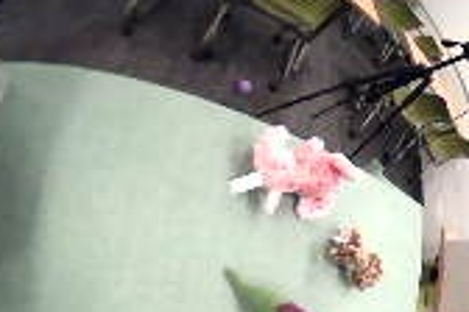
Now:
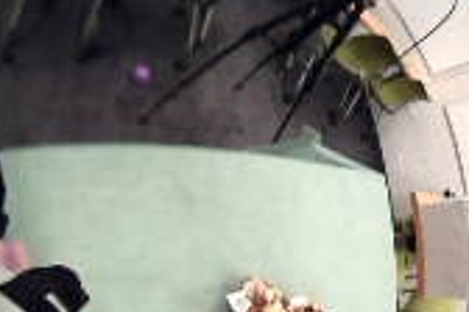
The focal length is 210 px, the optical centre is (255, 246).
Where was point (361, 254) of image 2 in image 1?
[394, 253]
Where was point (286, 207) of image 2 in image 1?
[358, 203]
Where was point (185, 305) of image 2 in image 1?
[307, 231]
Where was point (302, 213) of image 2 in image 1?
[366, 209]
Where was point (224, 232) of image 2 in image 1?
[330, 203]
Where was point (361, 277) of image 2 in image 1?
[392, 268]
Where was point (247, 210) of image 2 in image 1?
[341, 196]
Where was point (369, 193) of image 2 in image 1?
[406, 215]
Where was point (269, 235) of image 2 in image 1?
[349, 214]
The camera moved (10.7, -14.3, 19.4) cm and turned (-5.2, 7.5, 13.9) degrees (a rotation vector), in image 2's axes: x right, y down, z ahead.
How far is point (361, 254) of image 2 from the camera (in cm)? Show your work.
Same point in image 1: (394, 253)
Lens distortion: too large to triangulate
Depth: about 41.4 cm
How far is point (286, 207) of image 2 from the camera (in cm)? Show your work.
Same point in image 1: (358, 203)
Lens distortion: too large to triangulate
Depth: about 29.0 cm
